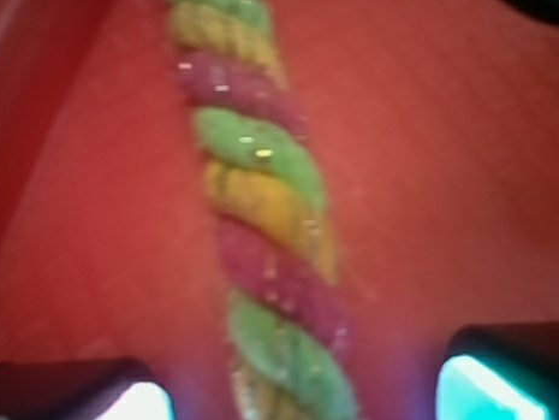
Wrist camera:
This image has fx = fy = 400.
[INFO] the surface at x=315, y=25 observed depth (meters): 0.079
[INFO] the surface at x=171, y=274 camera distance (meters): 0.066
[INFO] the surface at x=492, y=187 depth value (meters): 0.072
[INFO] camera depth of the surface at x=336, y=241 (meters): 0.069
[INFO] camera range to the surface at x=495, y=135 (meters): 0.075
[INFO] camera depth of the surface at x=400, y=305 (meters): 0.066
